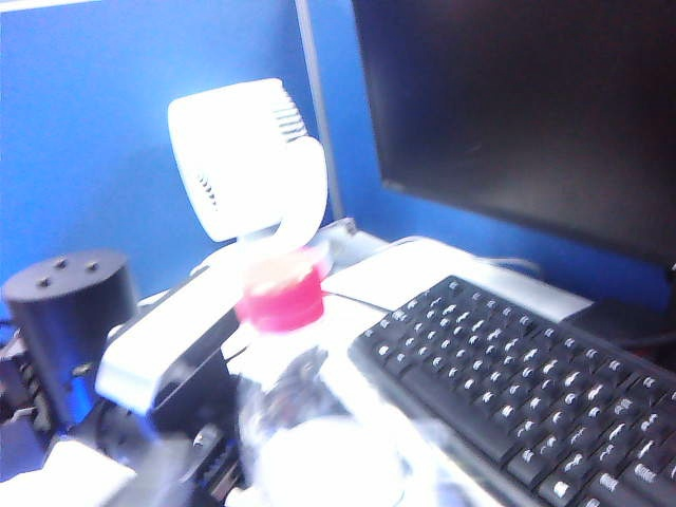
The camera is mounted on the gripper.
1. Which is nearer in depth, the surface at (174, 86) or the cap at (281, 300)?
The cap at (281, 300) is in front.
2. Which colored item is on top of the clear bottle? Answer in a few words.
A red cap
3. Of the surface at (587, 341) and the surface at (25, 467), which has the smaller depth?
The surface at (25, 467) is nearer.
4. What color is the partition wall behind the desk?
Blue
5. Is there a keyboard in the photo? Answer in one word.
Yes
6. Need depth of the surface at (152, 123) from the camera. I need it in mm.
Approximately 742 mm.
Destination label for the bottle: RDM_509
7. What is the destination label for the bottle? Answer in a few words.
RDM_509
